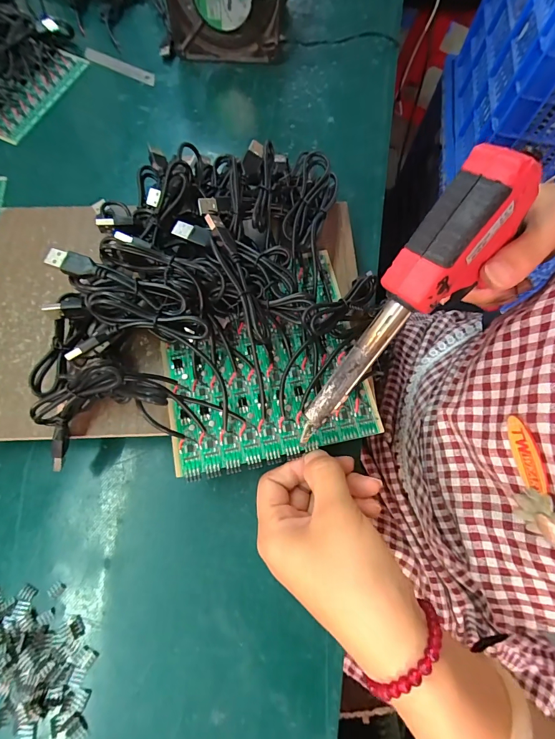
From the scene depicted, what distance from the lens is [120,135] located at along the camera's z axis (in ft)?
1.25

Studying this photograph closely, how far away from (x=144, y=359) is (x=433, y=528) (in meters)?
0.27

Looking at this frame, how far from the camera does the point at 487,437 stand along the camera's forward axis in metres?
0.22

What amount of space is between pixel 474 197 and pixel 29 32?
0.51 m

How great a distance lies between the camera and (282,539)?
0.20m

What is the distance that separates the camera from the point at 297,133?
38.9 cm

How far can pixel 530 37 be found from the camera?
58.2 cm

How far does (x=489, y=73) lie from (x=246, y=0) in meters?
0.60

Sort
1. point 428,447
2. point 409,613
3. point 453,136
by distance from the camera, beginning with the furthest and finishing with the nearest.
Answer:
1. point 453,136
2. point 428,447
3. point 409,613

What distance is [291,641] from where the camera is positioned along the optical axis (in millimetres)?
232

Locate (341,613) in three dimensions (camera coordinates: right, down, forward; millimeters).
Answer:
(31, 119, 175)

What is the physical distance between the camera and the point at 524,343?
0.21 metres

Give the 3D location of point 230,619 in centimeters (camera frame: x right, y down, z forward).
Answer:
(-3.1, 16.4, 23.6)

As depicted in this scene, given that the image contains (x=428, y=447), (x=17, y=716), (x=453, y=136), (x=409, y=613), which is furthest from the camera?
(x=453, y=136)

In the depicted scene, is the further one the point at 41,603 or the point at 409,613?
the point at 41,603

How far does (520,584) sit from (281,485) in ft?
0.52

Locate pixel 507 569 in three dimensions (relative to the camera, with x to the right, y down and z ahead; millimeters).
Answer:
(145, 126, 226)

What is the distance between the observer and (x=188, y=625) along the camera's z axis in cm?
23.5

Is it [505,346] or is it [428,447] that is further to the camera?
[428,447]

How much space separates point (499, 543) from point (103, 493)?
27.0cm

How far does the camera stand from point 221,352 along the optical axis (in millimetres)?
265

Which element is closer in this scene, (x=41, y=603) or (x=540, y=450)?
(x=540, y=450)

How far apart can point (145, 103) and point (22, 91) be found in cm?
13.1
